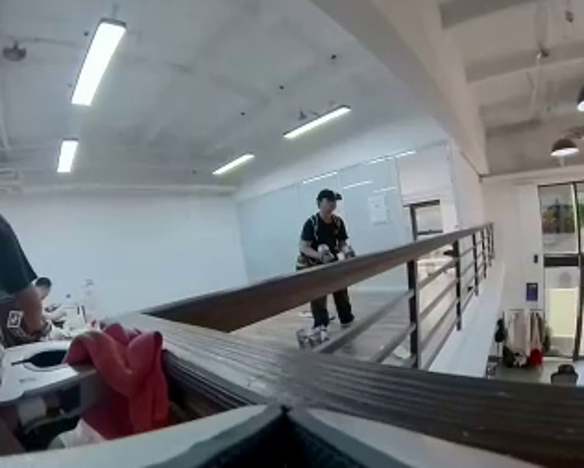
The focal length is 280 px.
How far away from the viewer does pixel (474,63) sit?

Estimated at 3.76 metres.

Seen from the camera, which is farther off, the cloth seen at (121,369) or pixel (222,187)?

My answer is pixel (222,187).

What's nearer the camera in this picture, pixel (254,191) or pixel (135,171)?

That's pixel (135,171).

Say the depth of pixel (374,213).

That's 4.89 metres.

how far away is pixel (233,80) from the camera in this shot

Roughly 4.08 metres from the viewpoint.

How much distance separates the camera from pixel (47,108)?

The camera is 3.23 metres from pixel (47,108).

Please estimate how far the cloth seen at (121,369) lies from pixel (233,80).

Somewhere around 4.68 metres.

